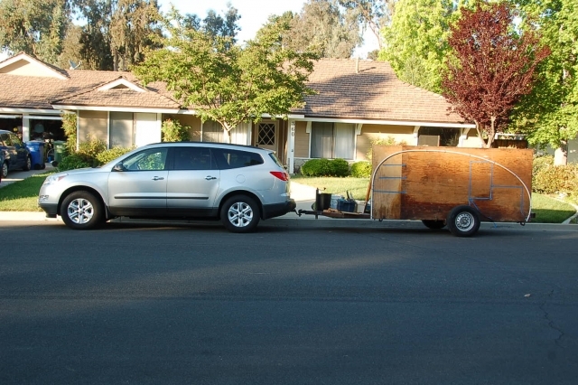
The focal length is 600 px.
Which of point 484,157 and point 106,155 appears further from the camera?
point 106,155

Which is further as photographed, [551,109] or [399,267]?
[551,109]

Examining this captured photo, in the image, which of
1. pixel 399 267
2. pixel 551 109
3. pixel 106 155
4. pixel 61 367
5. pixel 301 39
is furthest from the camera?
pixel 301 39

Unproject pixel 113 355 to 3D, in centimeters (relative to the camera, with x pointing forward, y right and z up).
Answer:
(516, -150, -140)

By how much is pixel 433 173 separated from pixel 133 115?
15.6 meters

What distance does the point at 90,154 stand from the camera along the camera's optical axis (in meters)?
23.0

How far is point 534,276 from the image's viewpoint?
341 inches

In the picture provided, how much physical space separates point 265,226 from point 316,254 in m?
3.54

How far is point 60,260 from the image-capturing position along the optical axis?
28.7ft

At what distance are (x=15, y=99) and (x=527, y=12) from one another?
2393 cm

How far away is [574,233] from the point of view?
1354cm

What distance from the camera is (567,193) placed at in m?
21.3

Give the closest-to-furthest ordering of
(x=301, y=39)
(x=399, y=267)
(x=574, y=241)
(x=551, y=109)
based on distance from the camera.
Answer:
1. (x=399, y=267)
2. (x=574, y=241)
3. (x=551, y=109)
4. (x=301, y=39)

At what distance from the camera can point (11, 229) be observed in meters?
11.7

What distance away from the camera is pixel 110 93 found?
2456 cm

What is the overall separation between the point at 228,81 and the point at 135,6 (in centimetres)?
3041

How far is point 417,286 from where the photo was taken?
25.8 feet

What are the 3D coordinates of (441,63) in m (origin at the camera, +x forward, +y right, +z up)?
(32.09, 8.10, 6.85)

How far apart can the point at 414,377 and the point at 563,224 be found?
11.1m

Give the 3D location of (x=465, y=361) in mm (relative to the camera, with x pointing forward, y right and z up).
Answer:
(5223, 1529, -1466)

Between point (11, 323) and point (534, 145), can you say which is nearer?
point (11, 323)

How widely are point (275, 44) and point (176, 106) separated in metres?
6.61

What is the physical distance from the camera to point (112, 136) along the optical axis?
24.5 meters
